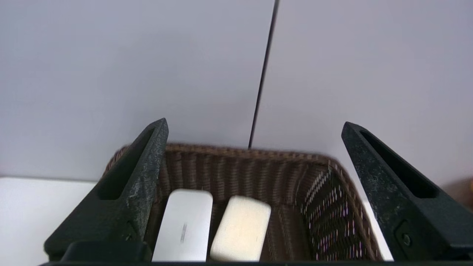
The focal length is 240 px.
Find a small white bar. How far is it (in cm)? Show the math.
Pixel: (242, 229)
Endpoints: (219, 225), (265, 236)
Size in pixels = √((265 − 219)² + (236 − 225)²) = 47 px
True size ≈ 6.1 cm
Depth = focal length × true size ÷ size in pixels = 240 × 6.1 ÷ 47 = 31.1 cm
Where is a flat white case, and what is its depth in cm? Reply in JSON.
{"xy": [184, 225], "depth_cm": 29.9}
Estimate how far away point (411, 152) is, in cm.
32.4
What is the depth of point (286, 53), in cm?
23.3
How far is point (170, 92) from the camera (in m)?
0.266
